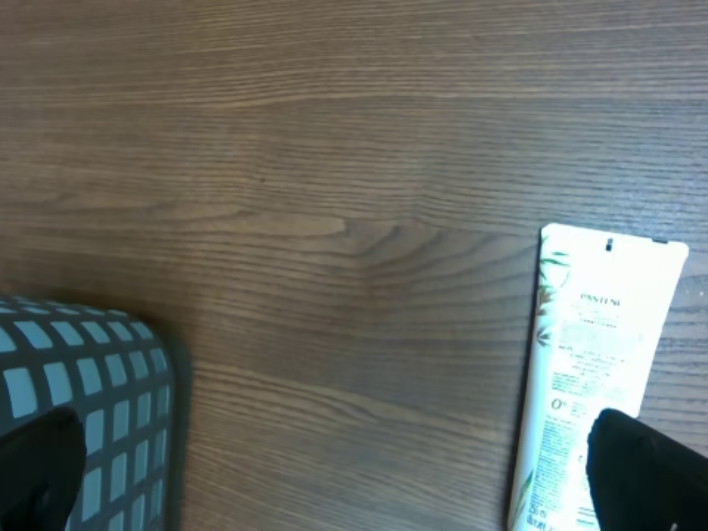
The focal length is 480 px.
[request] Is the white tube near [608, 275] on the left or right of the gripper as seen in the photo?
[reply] Right.
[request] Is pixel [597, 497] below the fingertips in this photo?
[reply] Yes.
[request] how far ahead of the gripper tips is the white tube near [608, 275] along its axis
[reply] 17.9 cm.
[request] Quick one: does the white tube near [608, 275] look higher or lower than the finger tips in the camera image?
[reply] Higher.
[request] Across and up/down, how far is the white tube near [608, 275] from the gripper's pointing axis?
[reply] 16.4 cm to the right, then 5.5 cm down.
